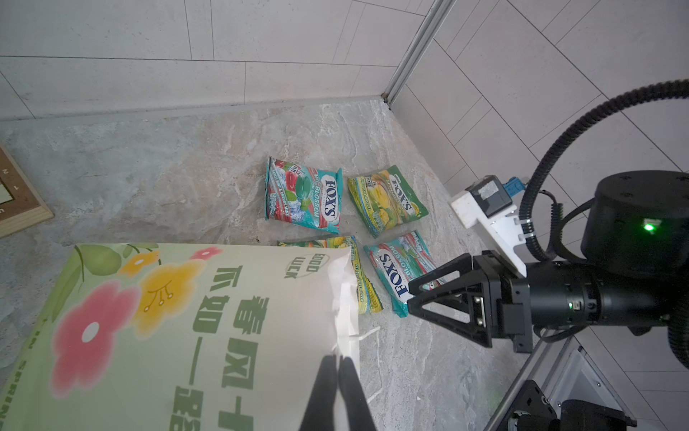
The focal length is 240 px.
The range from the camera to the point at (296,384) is 12.4 cm.
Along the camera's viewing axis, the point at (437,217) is 59.2 cm out.
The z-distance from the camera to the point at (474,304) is 23.4 cm.
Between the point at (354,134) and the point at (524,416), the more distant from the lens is the point at (354,134).
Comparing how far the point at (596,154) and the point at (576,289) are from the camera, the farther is the point at (596,154).
